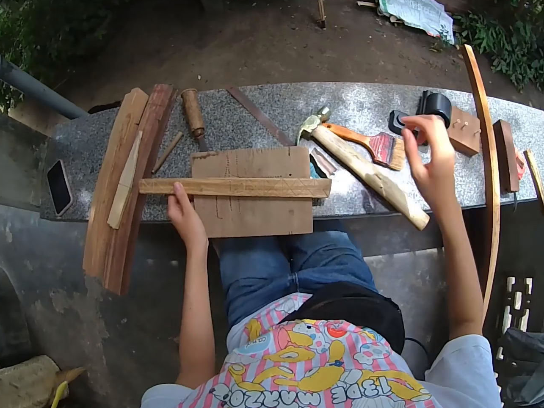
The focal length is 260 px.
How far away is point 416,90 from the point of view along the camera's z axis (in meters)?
0.512

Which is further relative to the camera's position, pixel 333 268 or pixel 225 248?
pixel 225 248

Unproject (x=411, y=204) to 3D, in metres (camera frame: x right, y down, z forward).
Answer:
(0.273, 0.004, 0.455)

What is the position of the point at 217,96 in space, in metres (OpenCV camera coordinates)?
(-0.124, -0.243, 0.543)

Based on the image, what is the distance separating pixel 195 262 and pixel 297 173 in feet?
0.786

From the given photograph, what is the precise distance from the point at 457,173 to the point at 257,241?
492 mm

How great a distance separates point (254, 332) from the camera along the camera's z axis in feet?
1.420

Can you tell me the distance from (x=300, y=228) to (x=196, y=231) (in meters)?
0.188

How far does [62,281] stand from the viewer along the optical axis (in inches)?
44.39

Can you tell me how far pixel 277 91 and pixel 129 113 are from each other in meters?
0.345

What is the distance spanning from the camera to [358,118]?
0.513 metres

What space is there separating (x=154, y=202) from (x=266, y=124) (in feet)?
0.951

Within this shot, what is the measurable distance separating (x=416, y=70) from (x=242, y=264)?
1.992 m

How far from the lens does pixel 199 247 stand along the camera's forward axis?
439 millimetres

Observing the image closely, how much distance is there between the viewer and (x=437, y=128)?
0.273 metres

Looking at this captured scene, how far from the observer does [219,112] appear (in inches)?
21.08

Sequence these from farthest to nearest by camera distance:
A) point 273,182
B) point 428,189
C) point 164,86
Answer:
point 164,86, point 273,182, point 428,189

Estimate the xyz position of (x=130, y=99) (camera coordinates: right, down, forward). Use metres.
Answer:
(-0.333, -0.244, 0.509)

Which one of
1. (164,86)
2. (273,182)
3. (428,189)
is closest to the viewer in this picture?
(428,189)

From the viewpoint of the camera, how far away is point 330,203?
1.615 ft

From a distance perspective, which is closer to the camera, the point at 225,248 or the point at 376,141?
the point at 376,141

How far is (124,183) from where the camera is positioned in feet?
1.579

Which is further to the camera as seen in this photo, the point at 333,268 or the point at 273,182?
the point at 333,268
